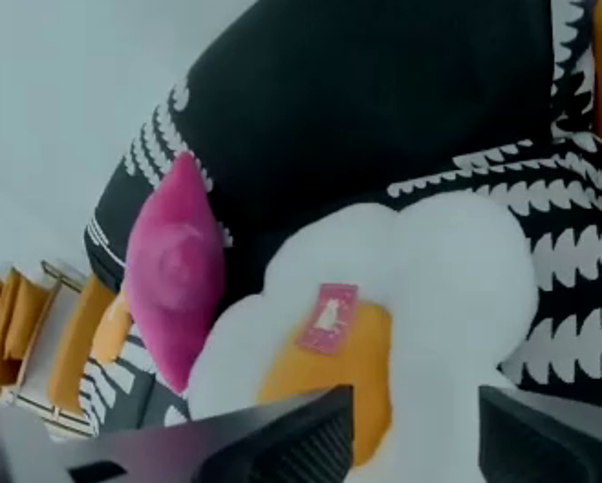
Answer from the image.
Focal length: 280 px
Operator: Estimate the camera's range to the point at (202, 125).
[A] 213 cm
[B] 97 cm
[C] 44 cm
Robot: [C] 44 cm
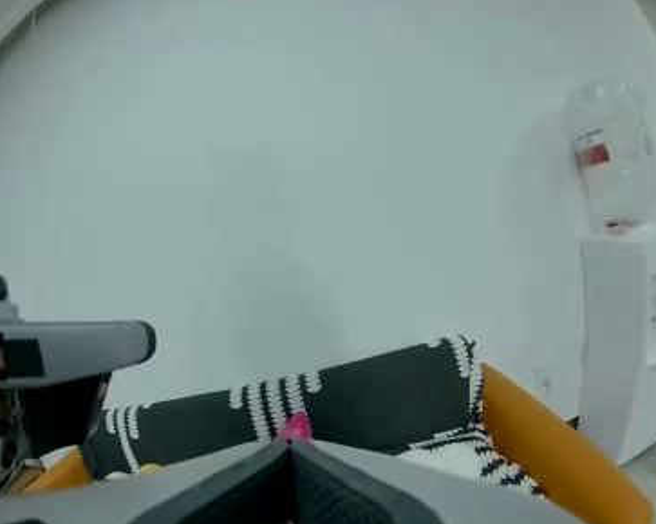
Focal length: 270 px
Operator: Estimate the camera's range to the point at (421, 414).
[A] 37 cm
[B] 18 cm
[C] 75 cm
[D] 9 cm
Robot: [C] 75 cm
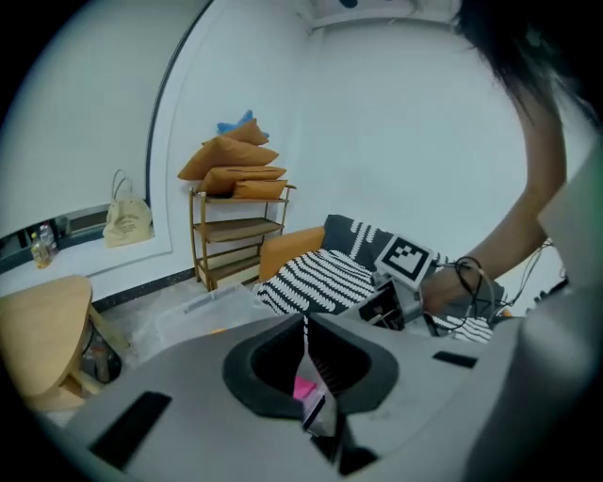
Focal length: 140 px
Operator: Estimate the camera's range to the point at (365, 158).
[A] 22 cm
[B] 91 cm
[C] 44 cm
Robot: [B] 91 cm
